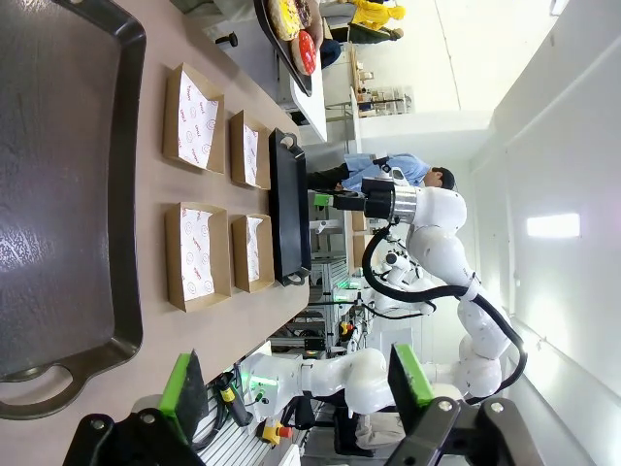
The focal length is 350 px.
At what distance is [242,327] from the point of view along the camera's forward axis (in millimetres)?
671

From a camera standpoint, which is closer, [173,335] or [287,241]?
[173,335]

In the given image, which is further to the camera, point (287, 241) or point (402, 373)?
point (287, 241)

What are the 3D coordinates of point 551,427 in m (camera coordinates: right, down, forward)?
(2.083, 1.577, 2.133)

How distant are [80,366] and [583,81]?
288.2 centimetres

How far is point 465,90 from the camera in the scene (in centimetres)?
411.3

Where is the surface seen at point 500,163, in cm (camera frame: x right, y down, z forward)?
(239.1, -93.3, 377.6)

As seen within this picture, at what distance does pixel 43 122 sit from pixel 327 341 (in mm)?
2405

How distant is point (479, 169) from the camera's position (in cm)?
442.3

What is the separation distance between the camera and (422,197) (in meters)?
0.73

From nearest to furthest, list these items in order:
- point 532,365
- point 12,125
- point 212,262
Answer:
1. point 12,125
2. point 212,262
3. point 532,365

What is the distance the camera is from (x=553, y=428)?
209.9cm

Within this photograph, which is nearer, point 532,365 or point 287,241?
point 287,241

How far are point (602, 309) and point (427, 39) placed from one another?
163.43 inches

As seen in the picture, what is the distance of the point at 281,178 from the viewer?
2.908 ft

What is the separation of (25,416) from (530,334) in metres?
3.77

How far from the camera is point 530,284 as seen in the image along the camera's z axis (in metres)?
3.02

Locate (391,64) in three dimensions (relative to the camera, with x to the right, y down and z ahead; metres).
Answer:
(1.206, -2.422, 4.354)

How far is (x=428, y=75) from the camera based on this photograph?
4.24 metres

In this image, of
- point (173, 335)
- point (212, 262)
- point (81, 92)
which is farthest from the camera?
point (212, 262)

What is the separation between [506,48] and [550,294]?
11.495 feet

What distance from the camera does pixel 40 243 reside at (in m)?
0.25

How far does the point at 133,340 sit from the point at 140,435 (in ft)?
0.98
